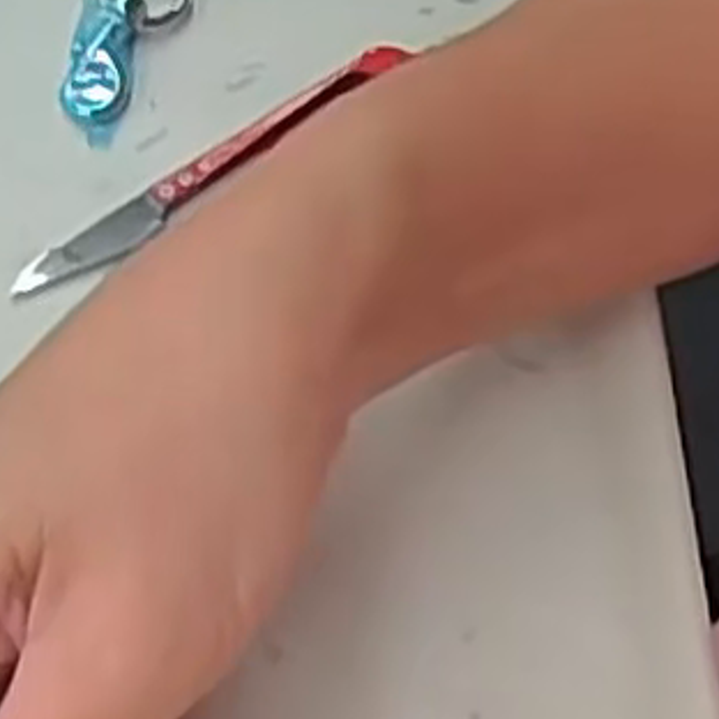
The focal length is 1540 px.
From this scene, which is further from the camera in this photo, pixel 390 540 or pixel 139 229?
pixel 139 229

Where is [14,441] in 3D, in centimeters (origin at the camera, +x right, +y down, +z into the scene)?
(-5.0, 1.2, 22.3)

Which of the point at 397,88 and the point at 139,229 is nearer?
the point at 397,88

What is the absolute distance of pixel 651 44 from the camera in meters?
0.294

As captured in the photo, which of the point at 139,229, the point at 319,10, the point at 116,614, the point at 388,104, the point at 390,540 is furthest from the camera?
the point at 319,10

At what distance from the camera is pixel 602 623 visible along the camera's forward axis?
292mm

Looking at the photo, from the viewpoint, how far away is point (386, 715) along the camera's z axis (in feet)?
0.924

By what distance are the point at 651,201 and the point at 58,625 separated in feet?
0.481

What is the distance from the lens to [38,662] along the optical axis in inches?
8.57

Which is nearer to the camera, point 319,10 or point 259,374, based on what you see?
point 259,374

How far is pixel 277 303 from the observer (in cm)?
23.1

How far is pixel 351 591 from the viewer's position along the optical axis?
291 mm

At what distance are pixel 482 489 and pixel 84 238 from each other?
0.101m

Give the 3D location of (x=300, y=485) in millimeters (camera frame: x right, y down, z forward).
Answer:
(-9, 18, 227)

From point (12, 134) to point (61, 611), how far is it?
16.1cm

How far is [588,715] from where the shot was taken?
28.4 cm

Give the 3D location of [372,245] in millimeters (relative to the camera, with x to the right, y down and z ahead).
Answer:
(2, -18, 239)

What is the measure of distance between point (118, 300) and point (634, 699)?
0.396ft

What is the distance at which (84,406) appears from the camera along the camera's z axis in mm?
223

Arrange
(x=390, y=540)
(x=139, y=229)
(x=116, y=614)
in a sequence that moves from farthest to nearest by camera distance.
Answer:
(x=139, y=229) → (x=390, y=540) → (x=116, y=614)

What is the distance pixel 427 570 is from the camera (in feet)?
0.965
